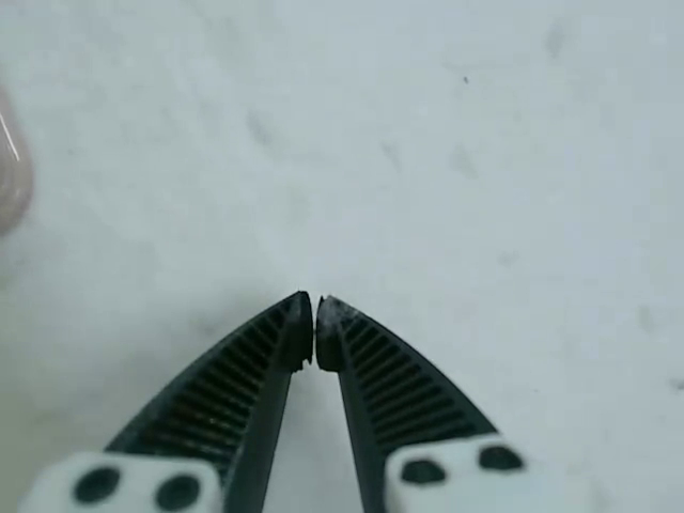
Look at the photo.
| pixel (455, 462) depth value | 79 mm |
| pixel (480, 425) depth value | 89 mm |
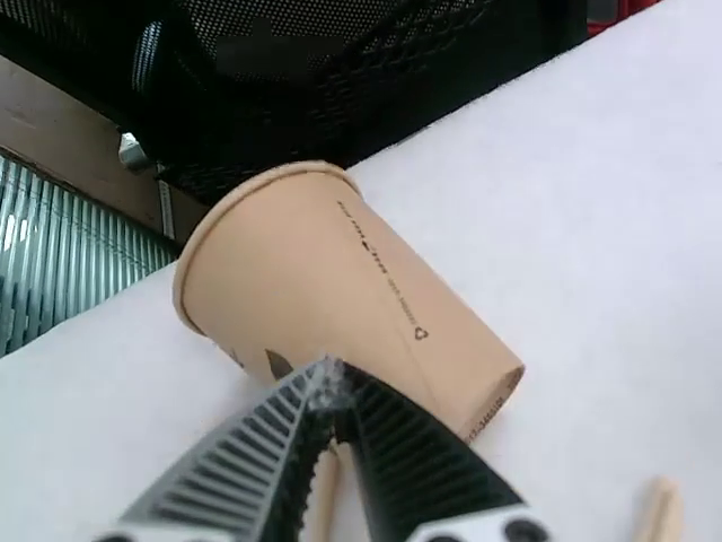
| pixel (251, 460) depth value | 95 mm |
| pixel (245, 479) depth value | 91 mm |
